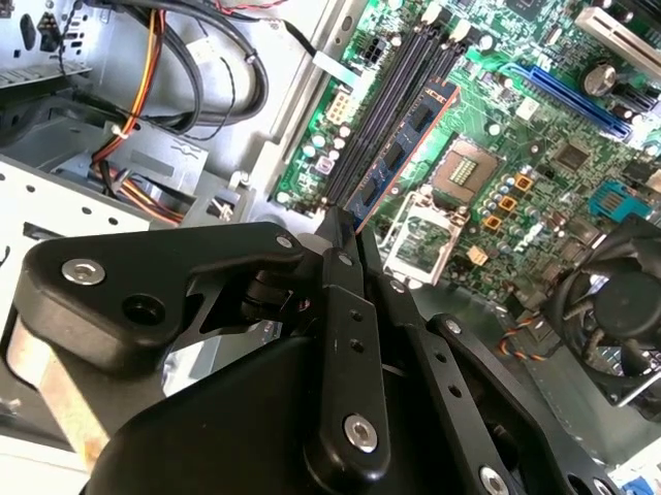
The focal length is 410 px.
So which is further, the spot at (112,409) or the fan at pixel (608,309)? The fan at pixel (608,309)
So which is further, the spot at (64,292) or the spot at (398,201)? The spot at (398,201)
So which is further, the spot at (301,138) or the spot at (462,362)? The spot at (301,138)
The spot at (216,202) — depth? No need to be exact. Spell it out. Twenty-eight centimetres
